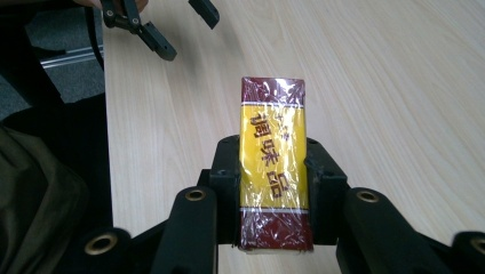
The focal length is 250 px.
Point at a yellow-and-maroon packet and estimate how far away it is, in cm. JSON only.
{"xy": [275, 223], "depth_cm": 7.9}
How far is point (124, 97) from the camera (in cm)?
32.5
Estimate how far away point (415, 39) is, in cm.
35.7
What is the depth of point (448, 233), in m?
0.25
